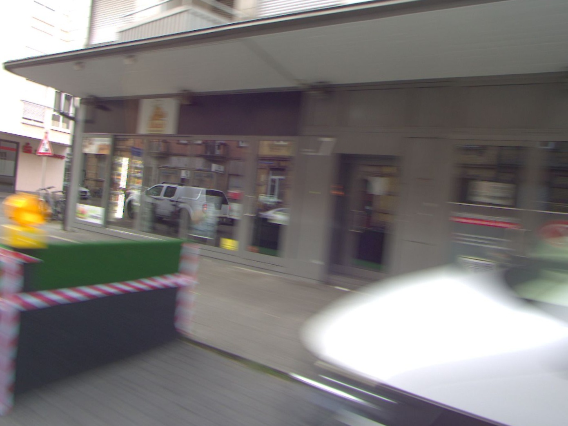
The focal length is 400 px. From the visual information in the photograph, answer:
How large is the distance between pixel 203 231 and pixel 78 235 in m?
3.92

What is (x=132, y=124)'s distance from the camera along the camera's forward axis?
965 centimetres

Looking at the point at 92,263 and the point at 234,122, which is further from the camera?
the point at 234,122

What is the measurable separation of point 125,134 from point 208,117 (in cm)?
265

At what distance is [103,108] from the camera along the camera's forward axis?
10.2 metres

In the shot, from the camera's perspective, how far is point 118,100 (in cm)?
998

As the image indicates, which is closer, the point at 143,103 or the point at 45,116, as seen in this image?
the point at 143,103

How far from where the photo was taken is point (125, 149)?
1178 cm

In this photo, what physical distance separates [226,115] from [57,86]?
4.82m

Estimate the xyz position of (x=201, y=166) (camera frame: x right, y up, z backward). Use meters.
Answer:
(-3.07, 1.62, -14.56)

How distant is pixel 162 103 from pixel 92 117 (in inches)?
98.2

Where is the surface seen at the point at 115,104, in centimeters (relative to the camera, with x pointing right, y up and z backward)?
(-426, 261, -1004)

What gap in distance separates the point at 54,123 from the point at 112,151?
1671cm

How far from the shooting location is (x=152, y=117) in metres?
9.32

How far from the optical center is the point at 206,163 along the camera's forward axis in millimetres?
14932

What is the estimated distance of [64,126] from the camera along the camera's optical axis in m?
24.0

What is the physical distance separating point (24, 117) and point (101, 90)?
1587cm

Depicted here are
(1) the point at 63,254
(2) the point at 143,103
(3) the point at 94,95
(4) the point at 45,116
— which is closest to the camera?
(1) the point at 63,254

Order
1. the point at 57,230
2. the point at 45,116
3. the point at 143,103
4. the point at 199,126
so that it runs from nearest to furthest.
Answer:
the point at 199,126, the point at 143,103, the point at 57,230, the point at 45,116

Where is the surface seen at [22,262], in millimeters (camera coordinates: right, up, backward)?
(-4360, -785, -6623)

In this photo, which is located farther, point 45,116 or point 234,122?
point 45,116

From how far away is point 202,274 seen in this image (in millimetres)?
7052

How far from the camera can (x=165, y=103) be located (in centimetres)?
911
